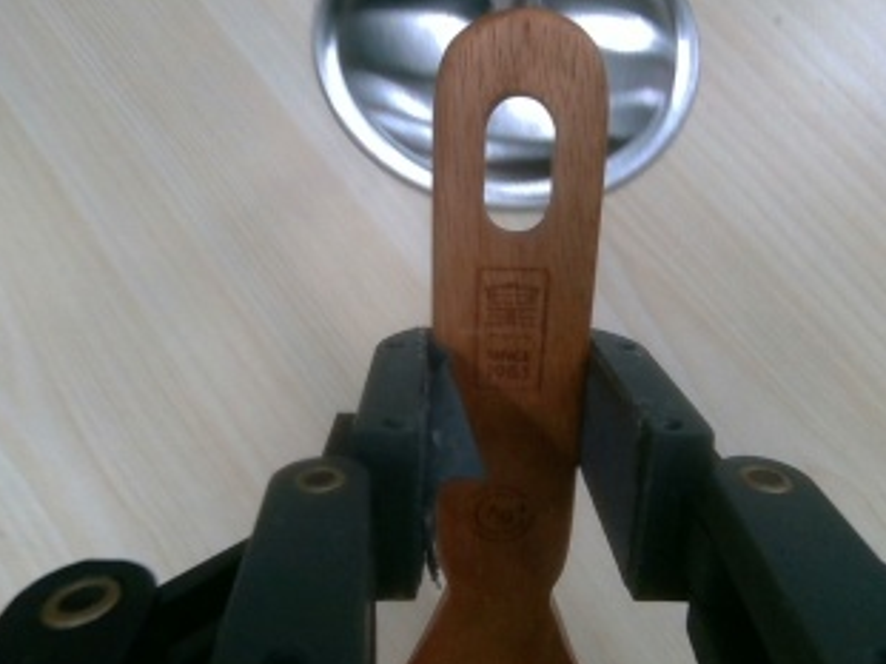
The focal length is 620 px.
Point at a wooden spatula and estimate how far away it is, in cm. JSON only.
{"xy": [511, 275], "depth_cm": 8.7}
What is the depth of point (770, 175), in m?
0.233
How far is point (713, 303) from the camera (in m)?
0.217
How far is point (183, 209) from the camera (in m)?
0.219
